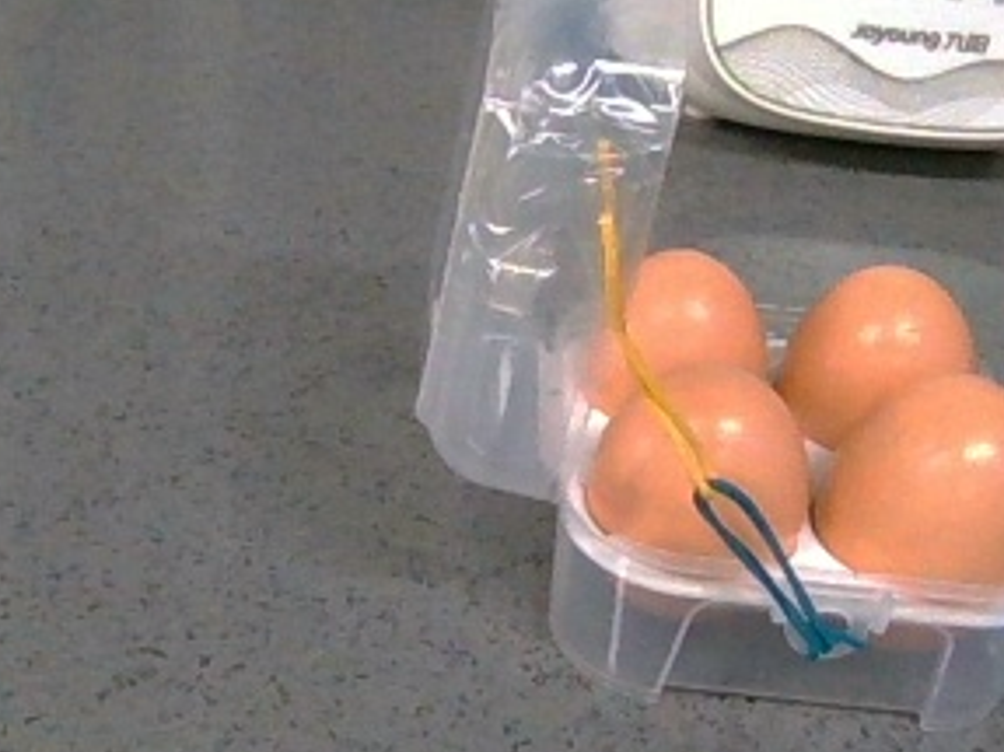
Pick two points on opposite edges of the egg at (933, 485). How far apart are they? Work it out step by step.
Real span ≈ 4.2 cm
Edge pixels: (925, 577), (944, 375)
Span in the image = √((944 - 925)² + (577 - 375)²) = 203 px
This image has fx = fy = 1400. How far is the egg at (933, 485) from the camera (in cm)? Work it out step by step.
Depth = focal length × real span / span in the image = 1400 × 4.2 / 203 = 29.0 cm
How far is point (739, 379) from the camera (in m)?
0.28
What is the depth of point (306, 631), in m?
0.30
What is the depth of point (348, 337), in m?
0.40
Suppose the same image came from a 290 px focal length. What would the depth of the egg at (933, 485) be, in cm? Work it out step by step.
Depth = focal length × real span / span in the image = 290 × 4.2 / 203 = 6.0 cm
